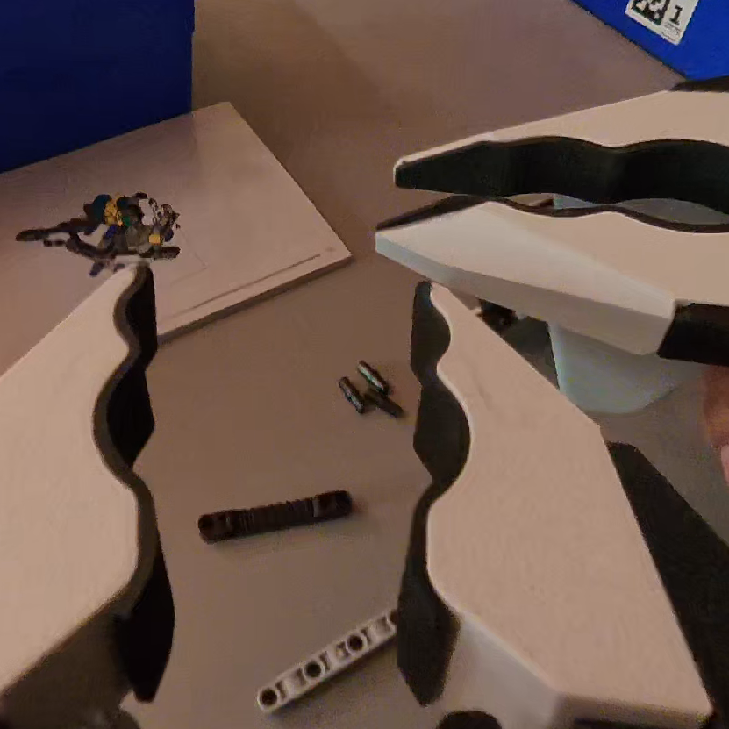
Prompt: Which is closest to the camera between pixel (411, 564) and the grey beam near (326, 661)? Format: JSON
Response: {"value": "pixel (411, 564)"}

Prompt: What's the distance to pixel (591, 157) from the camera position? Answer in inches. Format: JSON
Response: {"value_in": 6.5}

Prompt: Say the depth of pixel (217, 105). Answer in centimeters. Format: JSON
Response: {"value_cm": 37.4}

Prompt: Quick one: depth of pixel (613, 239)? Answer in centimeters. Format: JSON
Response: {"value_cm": 14.4}

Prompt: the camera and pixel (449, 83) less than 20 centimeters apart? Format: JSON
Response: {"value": false}

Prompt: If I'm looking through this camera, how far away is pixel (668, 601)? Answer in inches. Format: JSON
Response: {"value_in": 3.0}

